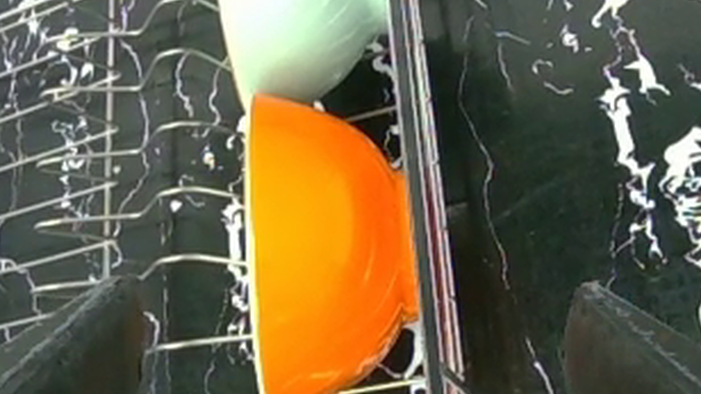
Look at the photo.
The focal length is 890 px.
Tell me which of the orange-outside cream bowl and the rack is more distant from the lens. -> rack
From end to end, how long is the orange-outside cream bowl (inches)? Number only. -> 3.8
